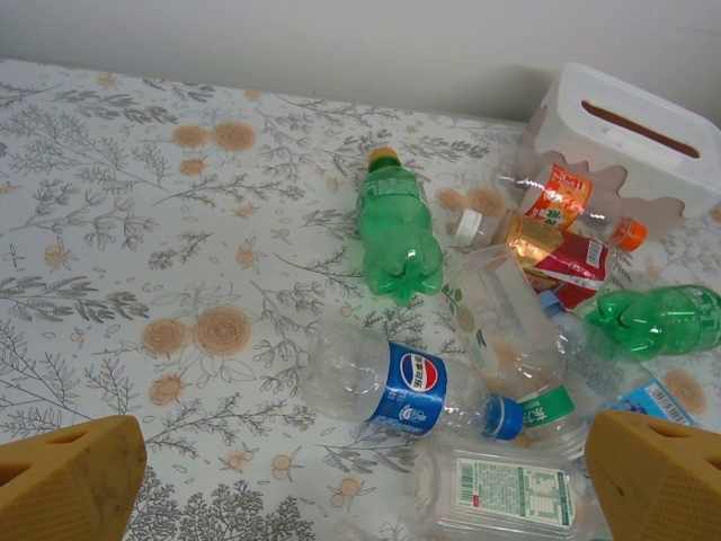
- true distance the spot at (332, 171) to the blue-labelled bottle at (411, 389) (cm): 24.0
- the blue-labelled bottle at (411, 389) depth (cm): 27.8
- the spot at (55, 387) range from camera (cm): 28.7
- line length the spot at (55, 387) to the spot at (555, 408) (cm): 34.1
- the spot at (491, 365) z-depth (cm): 32.6
